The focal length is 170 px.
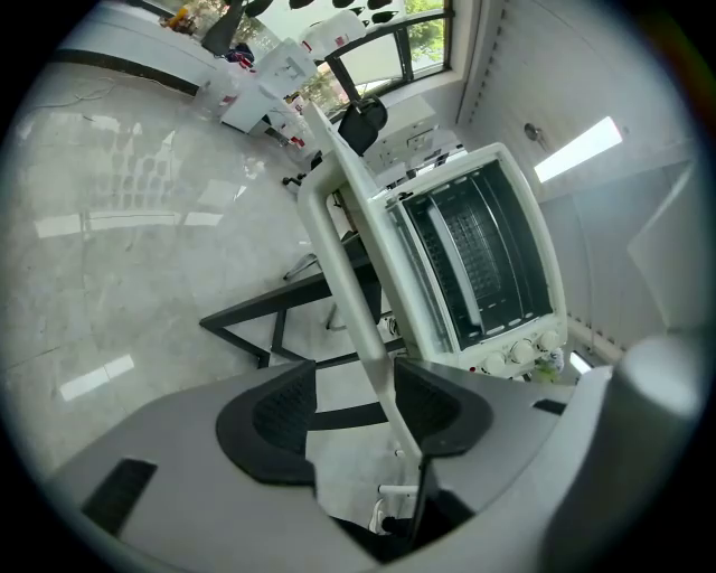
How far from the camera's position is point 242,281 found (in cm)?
78.3

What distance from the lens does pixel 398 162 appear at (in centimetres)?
247.7

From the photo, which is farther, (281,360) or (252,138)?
(252,138)

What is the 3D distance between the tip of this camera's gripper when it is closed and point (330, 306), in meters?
1.329

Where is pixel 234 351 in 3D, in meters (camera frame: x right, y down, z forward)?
(-0.531, 0.311, 0.615)

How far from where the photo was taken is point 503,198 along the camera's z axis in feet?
0.833

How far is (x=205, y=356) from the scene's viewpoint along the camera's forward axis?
503 mm

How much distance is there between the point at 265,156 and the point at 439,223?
1.805m

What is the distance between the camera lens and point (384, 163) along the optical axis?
236.2 centimetres

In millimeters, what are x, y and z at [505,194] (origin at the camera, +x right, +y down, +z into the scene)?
(295, -172, 248)

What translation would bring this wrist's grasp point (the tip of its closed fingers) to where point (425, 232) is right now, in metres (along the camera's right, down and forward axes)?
(0.136, -0.155, 0.219)

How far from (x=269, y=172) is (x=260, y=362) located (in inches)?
59.61

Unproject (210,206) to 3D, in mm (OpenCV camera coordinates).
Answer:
(-810, -417, 727)

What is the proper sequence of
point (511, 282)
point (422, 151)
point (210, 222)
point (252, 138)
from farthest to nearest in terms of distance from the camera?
point (422, 151) → point (252, 138) → point (210, 222) → point (511, 282)

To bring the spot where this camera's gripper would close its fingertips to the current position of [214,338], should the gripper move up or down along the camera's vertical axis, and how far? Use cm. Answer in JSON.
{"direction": "down", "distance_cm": 18.6}

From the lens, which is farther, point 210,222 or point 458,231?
point 210,222

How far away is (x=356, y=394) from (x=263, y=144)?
251.3 cm

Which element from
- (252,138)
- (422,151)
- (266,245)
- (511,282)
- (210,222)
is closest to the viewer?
(511,282)

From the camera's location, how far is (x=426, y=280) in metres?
0.288

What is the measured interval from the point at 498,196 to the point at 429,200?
14.8cm

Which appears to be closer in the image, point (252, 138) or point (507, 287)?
point (507, 287)

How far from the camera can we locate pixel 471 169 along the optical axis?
9.91 inches

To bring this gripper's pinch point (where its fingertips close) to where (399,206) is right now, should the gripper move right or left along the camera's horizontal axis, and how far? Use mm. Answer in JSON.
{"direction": "right", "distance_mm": 74}

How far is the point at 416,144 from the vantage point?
2109 mm

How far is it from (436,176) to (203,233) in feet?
3.267

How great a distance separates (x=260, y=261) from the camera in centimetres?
93.4

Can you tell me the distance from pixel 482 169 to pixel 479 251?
0.170 meters
